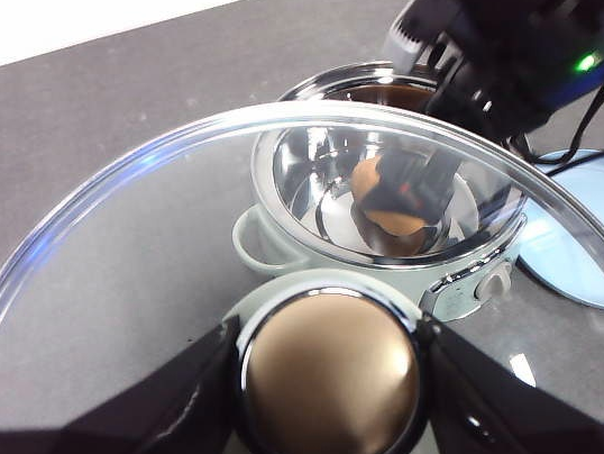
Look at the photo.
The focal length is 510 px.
Point to the lid.
Answer:
x=129, y=251
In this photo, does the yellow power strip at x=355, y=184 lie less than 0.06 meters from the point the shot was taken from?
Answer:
Not in the image
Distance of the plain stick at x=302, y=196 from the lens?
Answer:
Not in this picture
Does this frame include the knob?
Answer:
Yes
Find the distance between the spot at x=147, y=347 and the camera.
Answer:
0.491 meters
